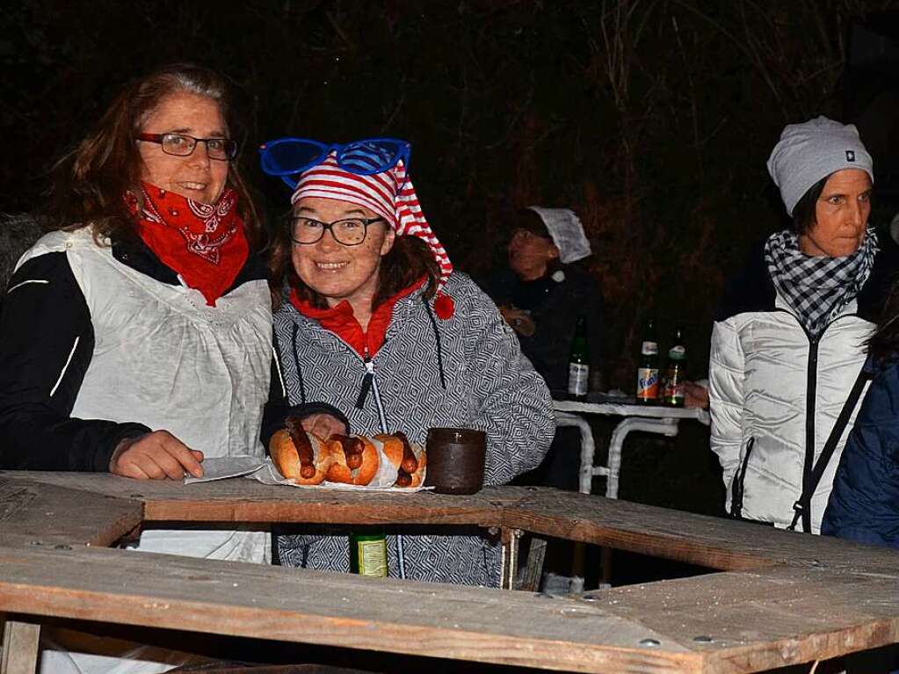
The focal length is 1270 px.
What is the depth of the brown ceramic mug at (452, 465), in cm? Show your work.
Opposite edges: (455, 427), (455, 495)
Physical size ≈ 14.9 cm
Size in the image = 495 - 427 = 68 px
Depth = focal length · physical size / size in the image = 1270 · 14.9 / 68 = 278.3 cm
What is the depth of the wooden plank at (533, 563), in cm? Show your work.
Opposite edges: (536, 535), (527, 591)
Physical size ≈ 13.4 cm
Size in the image = √((536 - 527)² + (591 - 535)²) = 57 px
Depth = focal length · physical size / size in the image = 1270 · 13.4 / 57 = 298.6 cm
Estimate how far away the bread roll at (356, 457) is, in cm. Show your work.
Opposite edges: (329, 462), (380, 461)
Physical size ≈ 11.3 cm
Size in the image = √((380 - 329)² + (462 - 461)²) = 51 px
Depth = focal length · physical size / size in the image = 1270 · 11.3 / 51 = 281.4 cm
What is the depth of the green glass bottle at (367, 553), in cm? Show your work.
Opposite edges: (369, 530), (369, 576)
Physical size ≈ 10.6 cm
Size in the image = 576 - 530 = 46 px
Depth = focal length · physical size / size in the image = 1270 · 10.6 / 46 = 292.7 cm
